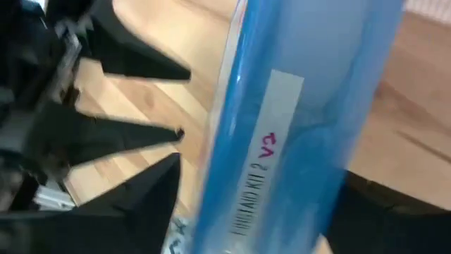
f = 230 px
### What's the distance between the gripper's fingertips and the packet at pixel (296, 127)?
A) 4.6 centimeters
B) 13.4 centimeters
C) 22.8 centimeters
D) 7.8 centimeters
A

